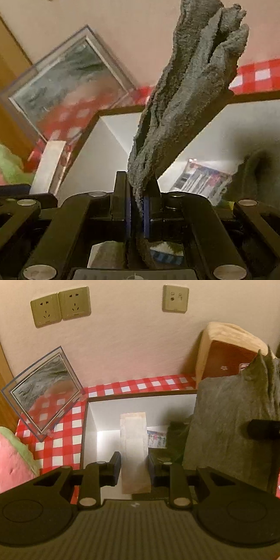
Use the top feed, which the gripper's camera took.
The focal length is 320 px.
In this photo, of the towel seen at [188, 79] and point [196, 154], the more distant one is point [196, 154].
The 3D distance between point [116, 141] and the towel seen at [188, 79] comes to 0.392 meters.
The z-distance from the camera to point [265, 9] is 0.478 meters.
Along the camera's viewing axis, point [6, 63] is 0.643 meters out.
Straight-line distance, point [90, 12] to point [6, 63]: 0.221 meters.
